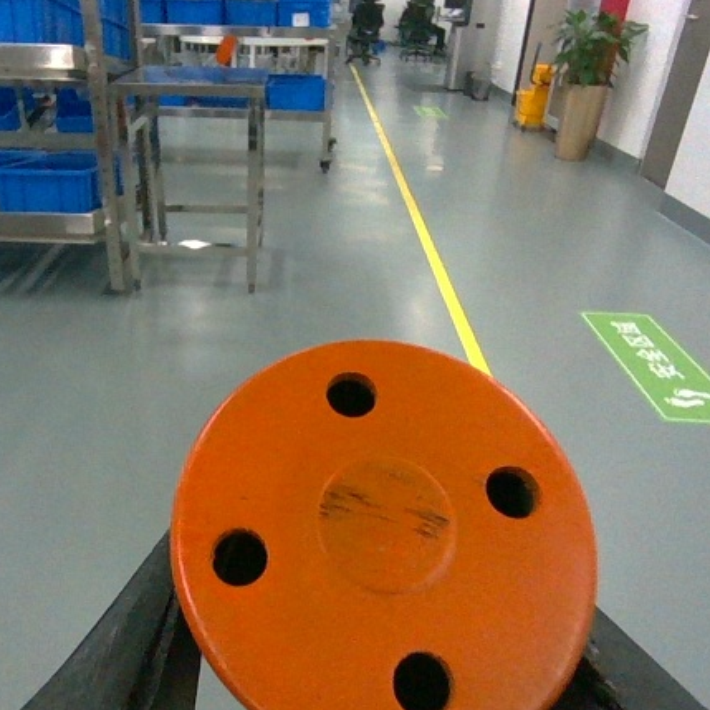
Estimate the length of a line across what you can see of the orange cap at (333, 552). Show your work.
Real size ≈ 4.5 cm
Endpoints: (172, 552), (594, 552)
Apparent size = 594 - 172 = 422 px
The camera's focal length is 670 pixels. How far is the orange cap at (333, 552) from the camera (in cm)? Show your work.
Distance from the camera = focal length × real size / apparent size = 670 × 4.5 / 422 = 7.1 cm
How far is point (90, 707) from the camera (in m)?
0.062
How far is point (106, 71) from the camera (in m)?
2.258
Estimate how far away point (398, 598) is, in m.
0.067
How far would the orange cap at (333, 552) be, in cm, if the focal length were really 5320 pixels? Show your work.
Distance from the camera = focal length × real size / apparent size = 5320 × 4.5 / 422 = 56.7 cm
